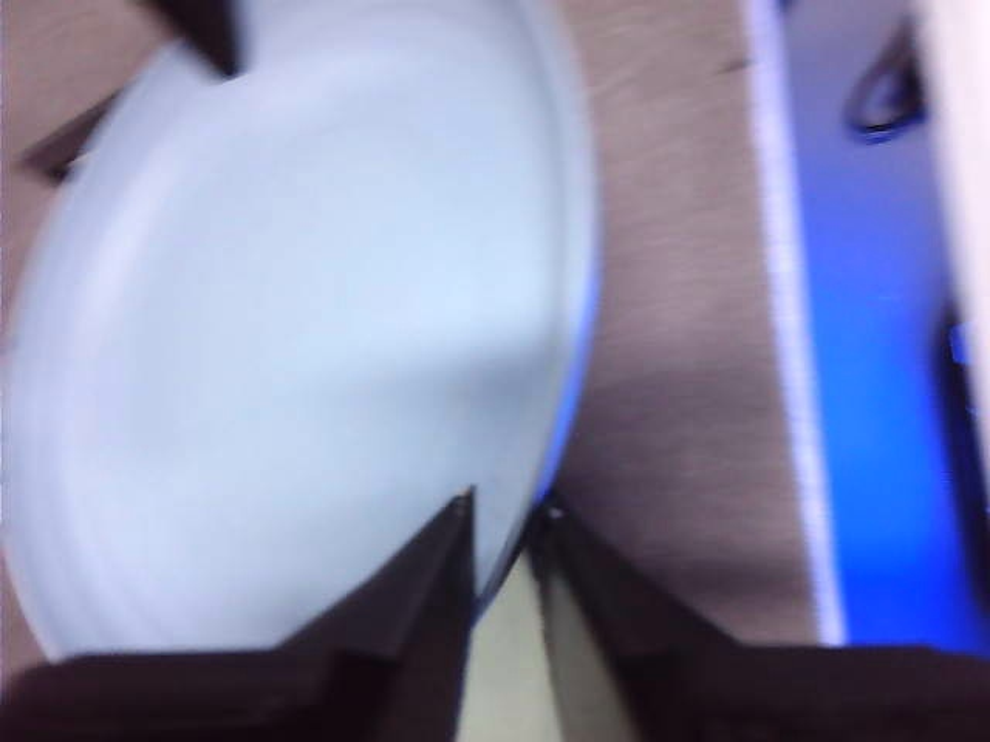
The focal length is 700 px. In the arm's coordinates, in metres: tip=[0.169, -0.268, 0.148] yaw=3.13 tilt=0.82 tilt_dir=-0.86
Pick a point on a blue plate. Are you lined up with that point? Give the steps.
Blue plate: at (296, 342)
Going straight down, the gripper lands at: (753, 535)
Offset right in the image ≈ -0.080 m
Offset up in the image ≈ 0.051 m
Image right, in the arm's axes = (cos(yaw), sin(yaw)) = (cos(3.13), sin(3.13)) = (-1.000, 0.012)
Image up, in the arm's axes = (-sin(yaw), cos(yaw)) = (-0.012, -1.000)
Move = offset right × image right + offset up × image up = -0.080 × (-1.000, 0.012) + 0.051 × (-0.012, -1.000) = (0.079, -0.052) m
Goal = tip + move = (0.169, -0.268) + (0.079, -0.052) = (0.248, -0.320) m
Distance to move = √(0.079² + (-0.052)²) = 0.095 m
Lined up (within 0.02 m)? 0.095 ≥ 0.02, so no
